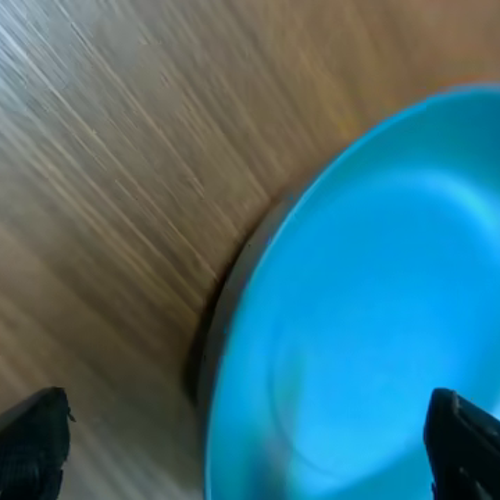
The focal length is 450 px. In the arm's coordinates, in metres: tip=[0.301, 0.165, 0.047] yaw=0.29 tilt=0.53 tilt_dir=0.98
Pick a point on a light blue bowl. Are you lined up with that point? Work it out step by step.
Light blue bowl: pixel (447, 271)
Where the gripper would land: (170, 330)
Gap right in the picture ≈ 0.122 m
Gap up in the picture ≈ 0.013 m
Picture right, in the arm's axes = (cos(yaw), sin(yaw)) = (cos(0.29), sin(0.29)) = (0.958, 0.286)
Picture up, in the arm's axes = (-sin(yaw), cos(yaw)) = (-0.286, 0.958)
Move = gap right × picture right + gap up × picture up = 0.122 × (0.958, 0.286) + 0.013 × (-0.286, 0.958) = (0.113, 0.047) m
Goal = tip + move = (0.301, 0.165) + (0.113, 0.047) = (0.414, 0.212) m
Length of the move = √(0.113² + 0.047²) = 0.122 m
Lined up (within 0.02 m)? 0.122 ≥ 0.02, so no
